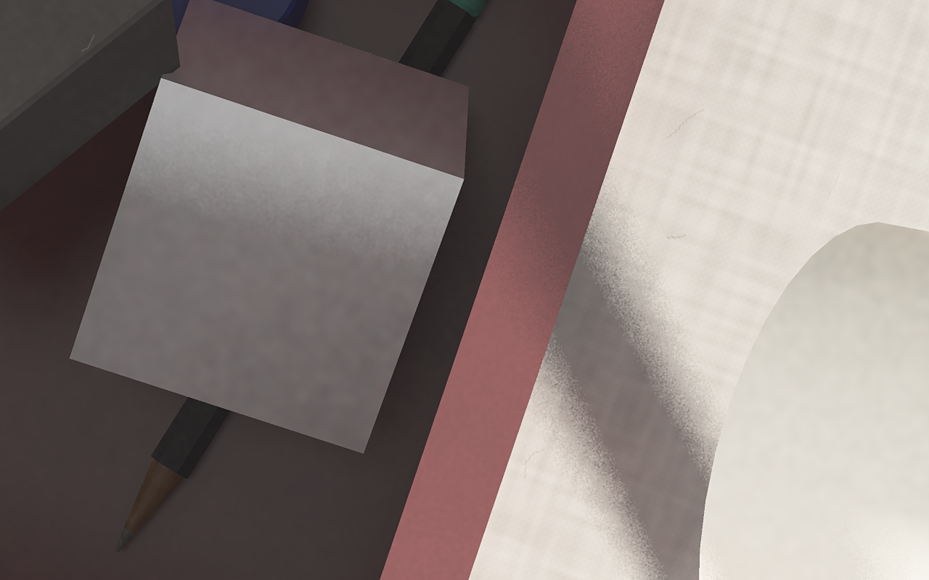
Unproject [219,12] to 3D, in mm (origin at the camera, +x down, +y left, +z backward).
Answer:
(-49, 43, -564)

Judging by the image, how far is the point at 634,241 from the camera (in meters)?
0.597

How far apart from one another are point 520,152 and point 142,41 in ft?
0.351

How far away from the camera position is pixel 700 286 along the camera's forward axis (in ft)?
1.956

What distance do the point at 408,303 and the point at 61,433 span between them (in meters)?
0.092

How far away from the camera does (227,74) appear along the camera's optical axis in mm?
533

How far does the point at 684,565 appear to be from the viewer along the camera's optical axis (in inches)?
23.37

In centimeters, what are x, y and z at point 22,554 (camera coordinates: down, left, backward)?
(4.9, 8.2, -59.1)

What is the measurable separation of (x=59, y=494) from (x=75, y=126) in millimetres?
103

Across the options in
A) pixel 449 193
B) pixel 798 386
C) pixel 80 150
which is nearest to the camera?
pixel 798 386

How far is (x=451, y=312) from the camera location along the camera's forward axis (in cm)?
59.3

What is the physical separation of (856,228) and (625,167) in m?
0.165

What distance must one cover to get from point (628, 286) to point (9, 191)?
0.443 feet

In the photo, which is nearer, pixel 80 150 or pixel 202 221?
pixel 202 221

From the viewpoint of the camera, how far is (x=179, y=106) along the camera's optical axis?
52.2 cm

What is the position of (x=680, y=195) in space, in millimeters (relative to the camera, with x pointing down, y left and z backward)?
(-18, -40, -597)

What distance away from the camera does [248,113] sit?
0.522 metres

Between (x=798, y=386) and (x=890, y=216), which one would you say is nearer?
(x=798, y=386)

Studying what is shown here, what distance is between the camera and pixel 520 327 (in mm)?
426

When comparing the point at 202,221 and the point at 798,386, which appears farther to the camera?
the point at 202,221

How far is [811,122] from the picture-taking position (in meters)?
0.598

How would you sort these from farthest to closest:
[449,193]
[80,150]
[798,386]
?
1. [80,150]
2. [449,193]
3. [798,386]

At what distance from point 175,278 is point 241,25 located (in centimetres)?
5.4
